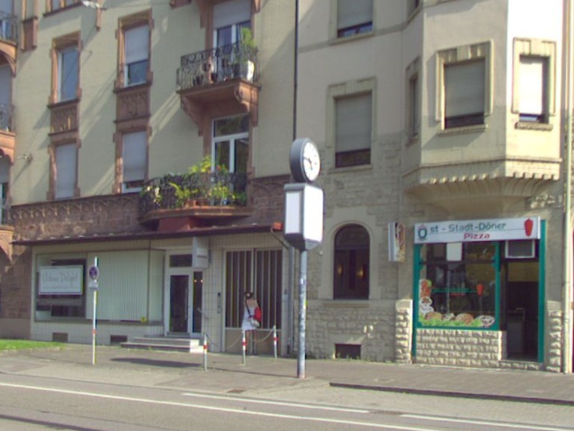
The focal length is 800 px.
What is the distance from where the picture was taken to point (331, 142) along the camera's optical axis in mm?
22459

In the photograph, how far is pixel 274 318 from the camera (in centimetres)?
2310

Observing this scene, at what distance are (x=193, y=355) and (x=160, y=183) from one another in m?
5.27

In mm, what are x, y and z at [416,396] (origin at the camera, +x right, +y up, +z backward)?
(2494, -3406, -15574)

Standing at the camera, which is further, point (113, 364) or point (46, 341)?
point (46, 341)

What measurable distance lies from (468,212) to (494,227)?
0.76 metres

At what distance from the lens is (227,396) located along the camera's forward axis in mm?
15521

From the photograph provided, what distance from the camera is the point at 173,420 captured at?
10.9m

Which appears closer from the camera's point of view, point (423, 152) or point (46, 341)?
point (423, 152)

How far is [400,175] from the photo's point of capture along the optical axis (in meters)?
21.1

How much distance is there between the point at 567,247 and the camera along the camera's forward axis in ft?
61.0

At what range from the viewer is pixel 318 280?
2216 centimetres

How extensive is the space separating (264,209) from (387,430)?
1305 centimetres

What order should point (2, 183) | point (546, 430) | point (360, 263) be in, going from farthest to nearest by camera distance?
1. point (2, 183)
2. point (360, 263)
3. point (546, 430)

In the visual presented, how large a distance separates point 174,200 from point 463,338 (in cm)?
1021

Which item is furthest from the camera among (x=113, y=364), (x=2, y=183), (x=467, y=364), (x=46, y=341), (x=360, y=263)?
(x=2, y=183)

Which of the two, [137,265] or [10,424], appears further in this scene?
[137,265]

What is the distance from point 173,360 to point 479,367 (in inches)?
324

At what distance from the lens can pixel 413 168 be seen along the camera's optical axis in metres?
20.1

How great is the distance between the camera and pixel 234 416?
11599 mm

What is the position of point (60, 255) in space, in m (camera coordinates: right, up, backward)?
(-8.13, -1.40, -28.01)

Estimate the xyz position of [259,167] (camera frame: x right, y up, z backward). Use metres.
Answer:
(-0.84, 1.35, -23.70)

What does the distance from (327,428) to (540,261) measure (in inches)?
404
